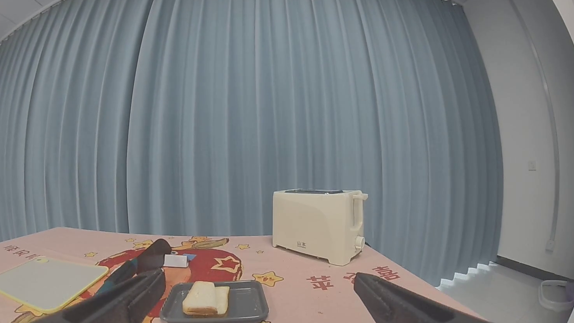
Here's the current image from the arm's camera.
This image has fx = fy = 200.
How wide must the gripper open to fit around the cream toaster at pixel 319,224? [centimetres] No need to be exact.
16 cm
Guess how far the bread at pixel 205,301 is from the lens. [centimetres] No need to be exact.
26 cm
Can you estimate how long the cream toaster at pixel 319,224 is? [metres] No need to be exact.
0.23 m
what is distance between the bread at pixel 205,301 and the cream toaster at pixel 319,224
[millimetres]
288 mm
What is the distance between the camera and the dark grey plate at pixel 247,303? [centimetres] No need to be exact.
29 cm
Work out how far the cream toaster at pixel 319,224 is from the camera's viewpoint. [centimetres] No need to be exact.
44 cm
